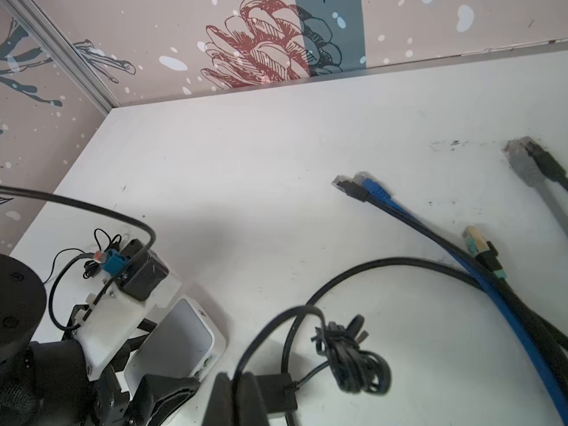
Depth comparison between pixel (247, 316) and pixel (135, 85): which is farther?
pixel (135, 85)

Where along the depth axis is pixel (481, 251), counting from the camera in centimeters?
25.7

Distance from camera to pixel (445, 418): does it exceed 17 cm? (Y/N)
Y

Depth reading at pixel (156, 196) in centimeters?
44.3

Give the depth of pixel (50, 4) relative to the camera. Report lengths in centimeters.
53.1

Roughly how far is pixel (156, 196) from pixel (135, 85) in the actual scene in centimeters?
36.3

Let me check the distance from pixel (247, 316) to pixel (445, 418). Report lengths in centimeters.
17.1

